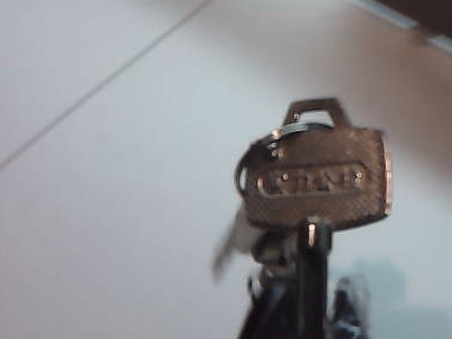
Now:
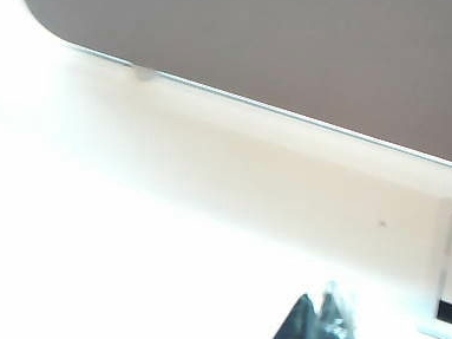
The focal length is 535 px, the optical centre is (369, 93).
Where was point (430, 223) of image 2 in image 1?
out of view
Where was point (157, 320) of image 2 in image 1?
[427, 273]
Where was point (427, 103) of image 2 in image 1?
out of view
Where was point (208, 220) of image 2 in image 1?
out of view
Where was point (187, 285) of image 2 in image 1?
out of view
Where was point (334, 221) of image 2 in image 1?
out of view
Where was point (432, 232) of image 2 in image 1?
out of view
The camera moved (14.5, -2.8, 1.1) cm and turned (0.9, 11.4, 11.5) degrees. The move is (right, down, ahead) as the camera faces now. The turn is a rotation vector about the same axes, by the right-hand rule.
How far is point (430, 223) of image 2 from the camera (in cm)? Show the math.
In image 1: out of view, so can't triangulate
Depth ~ 47.1 cm
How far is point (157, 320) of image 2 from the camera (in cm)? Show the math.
In image 1: (427, 273)
Lens distortion: small
Corrected for the turn = (427, 273) rotated by (-0.9, -11.4, -11.5) degrees = (356, 276)
Parallax in x = 356 - 157 = 199 px
Pixels from centre = 356 - 369 = -13 px
Depth = (focal length * move right - pixels from centre * move ahead) / parallax = (535 * 14.5 - (-13) * 1.1) / 199 = (7757.5 - (-14.3)) / 199 = 7771.8 / 199 = 39.1 cm
